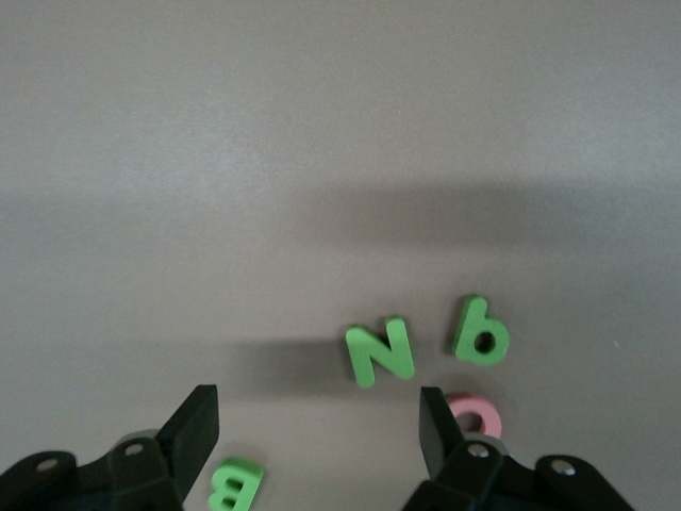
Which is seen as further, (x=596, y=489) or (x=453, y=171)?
(x=453, y=171)

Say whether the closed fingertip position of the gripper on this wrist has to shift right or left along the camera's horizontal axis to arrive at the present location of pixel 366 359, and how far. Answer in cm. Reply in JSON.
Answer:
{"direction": "right", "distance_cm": 2.2}

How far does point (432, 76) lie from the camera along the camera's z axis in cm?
18.8

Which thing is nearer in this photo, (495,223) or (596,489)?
(596,489)

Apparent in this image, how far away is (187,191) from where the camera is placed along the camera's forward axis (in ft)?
0.657

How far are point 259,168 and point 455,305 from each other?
11.8 cm

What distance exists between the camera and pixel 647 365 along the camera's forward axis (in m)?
0.209

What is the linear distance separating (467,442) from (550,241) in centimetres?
12.4

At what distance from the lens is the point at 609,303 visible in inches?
8.03

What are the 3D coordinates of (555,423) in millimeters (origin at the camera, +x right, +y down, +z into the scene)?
(112, 86, 216)

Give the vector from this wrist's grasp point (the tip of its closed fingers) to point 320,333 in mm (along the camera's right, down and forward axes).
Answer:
(-2, -25, 47)

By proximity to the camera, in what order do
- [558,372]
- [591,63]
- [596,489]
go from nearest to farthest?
[596,489], [591,63], [558,372]

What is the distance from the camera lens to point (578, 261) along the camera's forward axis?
20.1 cm

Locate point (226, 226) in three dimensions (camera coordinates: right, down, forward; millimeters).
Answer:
(-58, -17, 203)

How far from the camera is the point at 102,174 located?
20.0 centimetres

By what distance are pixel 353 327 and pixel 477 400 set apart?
0.073 meters

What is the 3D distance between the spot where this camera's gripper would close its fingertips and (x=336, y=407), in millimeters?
57

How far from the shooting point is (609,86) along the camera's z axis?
18.6 centimetres

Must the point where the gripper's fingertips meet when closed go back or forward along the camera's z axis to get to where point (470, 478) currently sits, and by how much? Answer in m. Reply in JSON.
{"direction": "back", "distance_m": 0.067}

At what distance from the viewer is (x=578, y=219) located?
19.7 centimetres

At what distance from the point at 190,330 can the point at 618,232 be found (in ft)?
0.717

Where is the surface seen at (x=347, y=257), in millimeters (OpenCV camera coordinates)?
(2, -1, 204)

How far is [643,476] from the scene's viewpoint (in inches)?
8.66

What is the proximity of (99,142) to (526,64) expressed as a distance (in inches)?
8.01

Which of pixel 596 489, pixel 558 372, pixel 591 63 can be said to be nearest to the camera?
pixel 596 489

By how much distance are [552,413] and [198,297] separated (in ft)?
0.637
